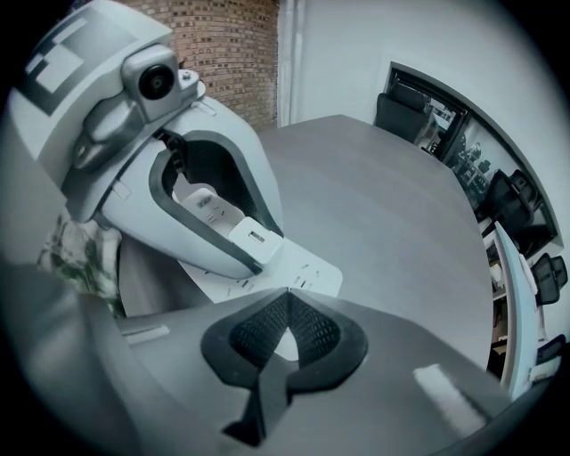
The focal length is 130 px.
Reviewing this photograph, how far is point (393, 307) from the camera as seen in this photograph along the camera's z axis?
0.108 metres

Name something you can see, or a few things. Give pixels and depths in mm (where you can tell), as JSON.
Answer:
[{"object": "strip", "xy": [303, 271]}, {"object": "charger", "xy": [253, 235], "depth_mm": 100}]

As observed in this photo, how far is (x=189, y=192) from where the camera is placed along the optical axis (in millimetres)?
186

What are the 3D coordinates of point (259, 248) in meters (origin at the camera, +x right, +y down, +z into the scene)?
(-0.021, 0.018, 0.098)

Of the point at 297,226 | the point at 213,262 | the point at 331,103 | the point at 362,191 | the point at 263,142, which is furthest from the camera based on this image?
the point at 331,103

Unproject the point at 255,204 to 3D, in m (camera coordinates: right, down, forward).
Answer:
(-0.025, -0.016, 0.101)

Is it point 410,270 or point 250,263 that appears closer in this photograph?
point 250,263

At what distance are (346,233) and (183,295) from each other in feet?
0.651

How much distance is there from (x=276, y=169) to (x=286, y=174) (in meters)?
0.023

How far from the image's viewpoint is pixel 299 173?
0.759 ft

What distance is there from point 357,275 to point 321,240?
0.185ft

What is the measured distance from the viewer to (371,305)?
0.112m

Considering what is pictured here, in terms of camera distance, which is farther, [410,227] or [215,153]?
[410,227]

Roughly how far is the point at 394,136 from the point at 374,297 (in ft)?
2.762

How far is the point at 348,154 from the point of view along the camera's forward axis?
0.971 ft

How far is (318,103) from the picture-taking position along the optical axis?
1.165m

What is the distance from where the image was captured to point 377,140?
1.358ft

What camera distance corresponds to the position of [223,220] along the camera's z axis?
13.1cm
